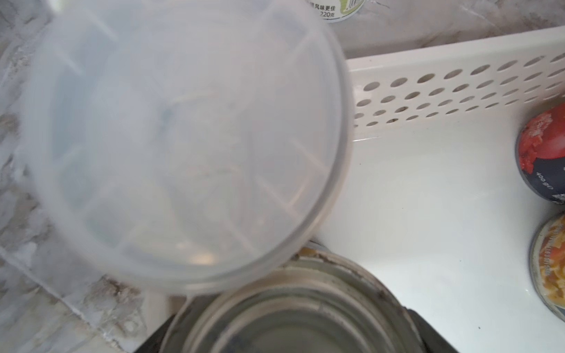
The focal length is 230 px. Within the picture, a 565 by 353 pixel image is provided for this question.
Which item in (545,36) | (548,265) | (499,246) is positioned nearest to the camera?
(545,36)

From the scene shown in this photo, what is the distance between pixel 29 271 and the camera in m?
0.183

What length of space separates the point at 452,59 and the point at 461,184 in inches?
3.89

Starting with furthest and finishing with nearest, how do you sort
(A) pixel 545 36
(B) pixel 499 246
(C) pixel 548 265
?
(B) pixel 499 246 → (C) pixel 548 265 → (A) pixel 545 36

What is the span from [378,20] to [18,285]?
1.143ft

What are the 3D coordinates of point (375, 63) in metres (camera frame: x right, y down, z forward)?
(0.046, -0.051, 0.116)

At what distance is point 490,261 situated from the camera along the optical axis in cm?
16.3

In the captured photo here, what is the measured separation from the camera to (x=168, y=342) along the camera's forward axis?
6.5 centimetres

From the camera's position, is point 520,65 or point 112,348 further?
point 112,348

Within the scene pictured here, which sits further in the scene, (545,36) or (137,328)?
(137,328)

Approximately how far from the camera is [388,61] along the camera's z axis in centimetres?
11.5

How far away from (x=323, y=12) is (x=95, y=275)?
26.5cm

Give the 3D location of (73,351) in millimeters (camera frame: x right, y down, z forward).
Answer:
(-153, 121, 171)

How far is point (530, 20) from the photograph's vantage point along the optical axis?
0.198 m

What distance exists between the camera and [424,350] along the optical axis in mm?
66

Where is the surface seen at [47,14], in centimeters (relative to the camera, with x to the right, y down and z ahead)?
(-20.4, -13.2, 22.2)

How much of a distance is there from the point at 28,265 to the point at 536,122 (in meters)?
0.390

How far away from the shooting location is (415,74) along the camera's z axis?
0.124 meters

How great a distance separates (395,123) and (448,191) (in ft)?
0.208

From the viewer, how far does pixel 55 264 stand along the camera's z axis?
183mm

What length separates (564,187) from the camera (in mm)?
146

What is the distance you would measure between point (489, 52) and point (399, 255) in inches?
4.91

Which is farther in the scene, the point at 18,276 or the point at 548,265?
the point at 18,276
